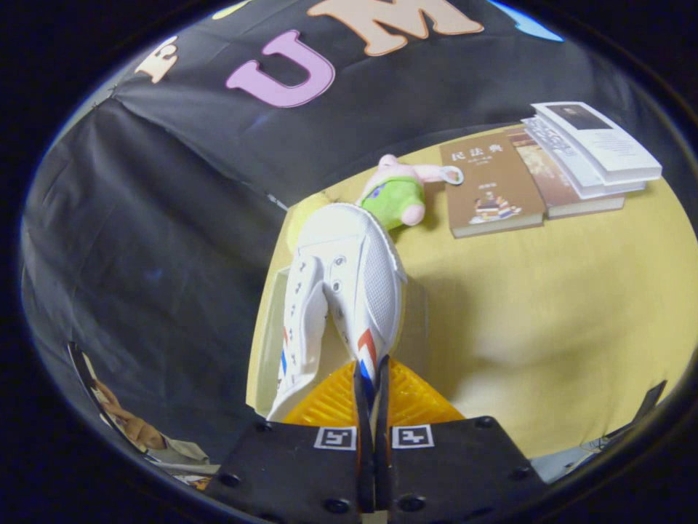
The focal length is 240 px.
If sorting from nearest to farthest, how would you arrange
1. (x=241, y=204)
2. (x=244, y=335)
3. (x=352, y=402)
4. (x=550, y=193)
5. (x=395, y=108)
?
(x=352, y=402)
(x=550, y=193)
(x=395, y=108)
(x=244, y=335)
(x=241, y=204)

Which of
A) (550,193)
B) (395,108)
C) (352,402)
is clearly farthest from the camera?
(395,108)

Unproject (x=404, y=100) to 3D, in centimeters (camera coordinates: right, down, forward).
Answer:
(14.2, -53.6, 52.3)

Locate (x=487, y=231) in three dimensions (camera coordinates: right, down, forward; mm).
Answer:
(229, -61, 348)

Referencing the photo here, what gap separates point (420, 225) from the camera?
0.453m

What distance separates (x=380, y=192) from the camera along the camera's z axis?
1.348 feet

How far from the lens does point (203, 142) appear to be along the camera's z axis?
672 mm

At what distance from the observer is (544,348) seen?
22.4cm

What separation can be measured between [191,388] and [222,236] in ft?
2.003

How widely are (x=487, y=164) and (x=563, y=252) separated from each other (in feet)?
0.802

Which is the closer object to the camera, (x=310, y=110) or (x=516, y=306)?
(x=516, y=306)

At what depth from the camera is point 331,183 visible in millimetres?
868

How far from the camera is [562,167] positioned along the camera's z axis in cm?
24.7

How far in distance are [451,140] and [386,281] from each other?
25.54 inches

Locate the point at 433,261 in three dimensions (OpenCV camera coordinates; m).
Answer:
(0.148, -0.002, 0.401)

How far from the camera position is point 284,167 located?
0.809 meters

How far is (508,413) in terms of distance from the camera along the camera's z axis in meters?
0.207

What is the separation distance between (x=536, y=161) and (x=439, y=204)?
0.230 meters

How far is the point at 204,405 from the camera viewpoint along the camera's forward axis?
53.2 cm

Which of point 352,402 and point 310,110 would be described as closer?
point 352,402

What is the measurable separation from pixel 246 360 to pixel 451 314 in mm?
709

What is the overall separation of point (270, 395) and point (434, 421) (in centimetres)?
30.2
